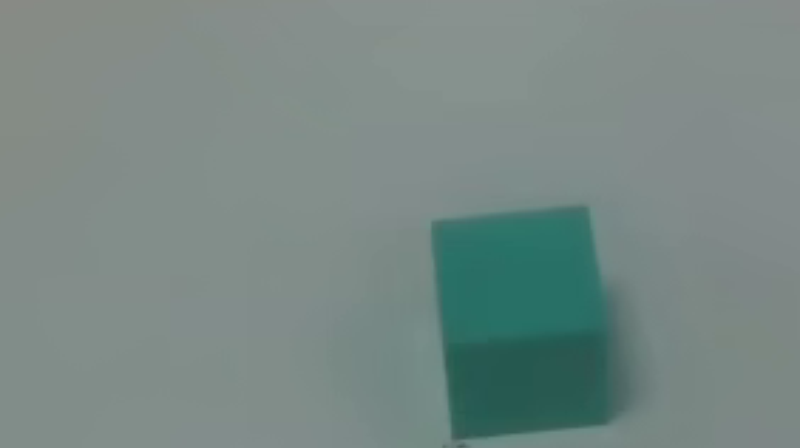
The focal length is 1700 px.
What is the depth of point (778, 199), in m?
0.454
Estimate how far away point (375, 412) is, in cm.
42.9
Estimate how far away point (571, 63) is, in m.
0.500
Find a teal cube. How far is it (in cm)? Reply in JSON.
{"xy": [526, 327], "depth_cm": 39.2}
